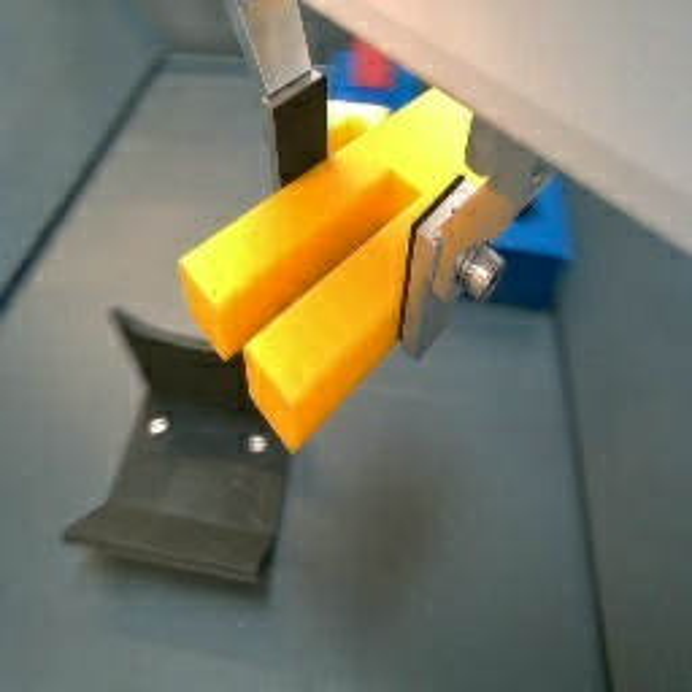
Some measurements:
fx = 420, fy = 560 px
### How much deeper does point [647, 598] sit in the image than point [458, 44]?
16.7 centimetres

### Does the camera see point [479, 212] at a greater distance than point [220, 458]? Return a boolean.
False

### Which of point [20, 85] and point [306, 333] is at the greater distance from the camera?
Point [20, 85]

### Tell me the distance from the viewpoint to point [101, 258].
40.8 centimetres

